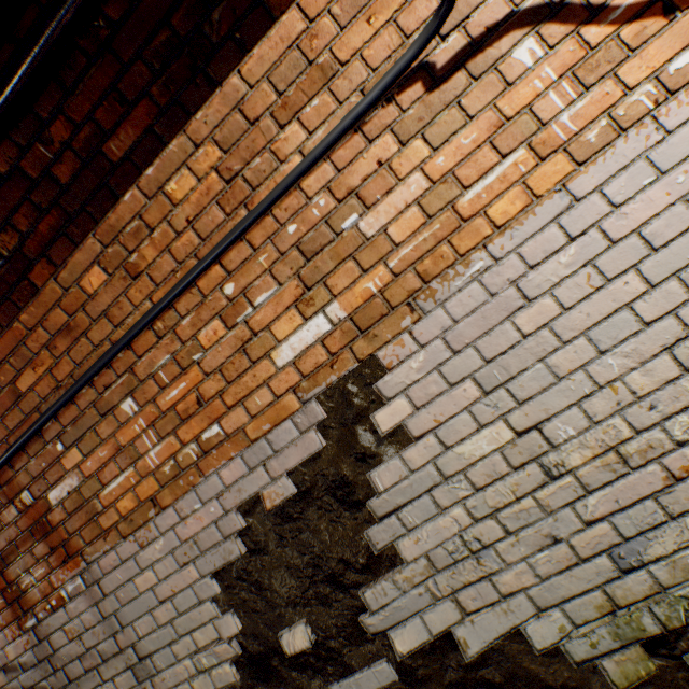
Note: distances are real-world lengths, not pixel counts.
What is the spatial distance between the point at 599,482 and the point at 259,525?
1.35 metres

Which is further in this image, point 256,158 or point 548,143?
point 256,158

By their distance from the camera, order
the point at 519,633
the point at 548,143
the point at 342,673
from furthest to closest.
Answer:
the point at 342,673, the point at 519,633, the point at 548,143

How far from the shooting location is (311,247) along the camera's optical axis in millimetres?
1413

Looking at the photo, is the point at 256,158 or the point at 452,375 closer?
the point at 452,375

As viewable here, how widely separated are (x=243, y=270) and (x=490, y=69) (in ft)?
3.86

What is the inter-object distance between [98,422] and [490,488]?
1864 mm

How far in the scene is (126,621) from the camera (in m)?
1.79

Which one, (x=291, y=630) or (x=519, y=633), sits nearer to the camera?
(x=519, y=633)

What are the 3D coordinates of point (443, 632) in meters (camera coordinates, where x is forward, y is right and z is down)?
(1.32, 0.38, 1.11)

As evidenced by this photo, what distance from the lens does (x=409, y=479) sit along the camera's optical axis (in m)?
1.35

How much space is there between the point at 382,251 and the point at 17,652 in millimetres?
3092

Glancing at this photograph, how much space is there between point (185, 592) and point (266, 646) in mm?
466

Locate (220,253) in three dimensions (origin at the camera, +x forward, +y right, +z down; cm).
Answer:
(147, -53, -39)

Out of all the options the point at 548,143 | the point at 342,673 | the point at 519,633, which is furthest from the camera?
the point at 342,673

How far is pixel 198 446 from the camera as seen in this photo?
162 cm

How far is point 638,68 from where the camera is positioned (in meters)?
1.10

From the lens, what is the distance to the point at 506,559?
1275 millimetres

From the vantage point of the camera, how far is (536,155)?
1192 millimetres

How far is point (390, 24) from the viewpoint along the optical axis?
4.07ft

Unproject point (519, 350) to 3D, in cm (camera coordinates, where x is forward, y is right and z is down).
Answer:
(124, 63, 2)

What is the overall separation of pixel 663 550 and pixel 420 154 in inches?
62.9

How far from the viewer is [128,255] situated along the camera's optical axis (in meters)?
1.57
